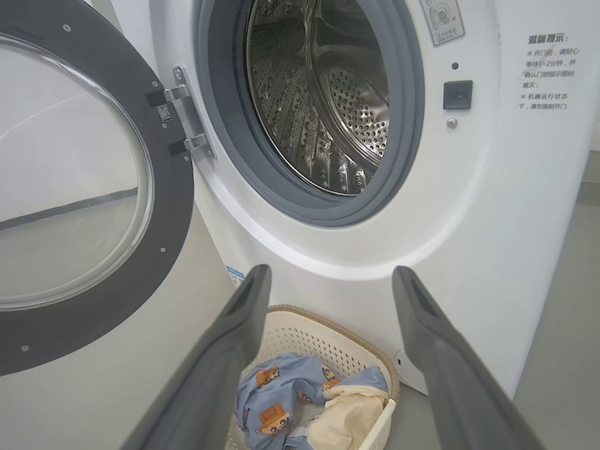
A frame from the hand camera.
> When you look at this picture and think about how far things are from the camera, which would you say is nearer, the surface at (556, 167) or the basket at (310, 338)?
The surface at (556, 167).
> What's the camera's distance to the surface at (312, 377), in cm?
About 46.4 cm.
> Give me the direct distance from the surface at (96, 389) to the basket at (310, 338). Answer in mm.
About 464 mm.
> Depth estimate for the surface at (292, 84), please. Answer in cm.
About 61.1 cm.
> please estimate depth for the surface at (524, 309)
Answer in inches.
About 10.6 in.
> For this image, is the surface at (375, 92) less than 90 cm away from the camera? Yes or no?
Yes.
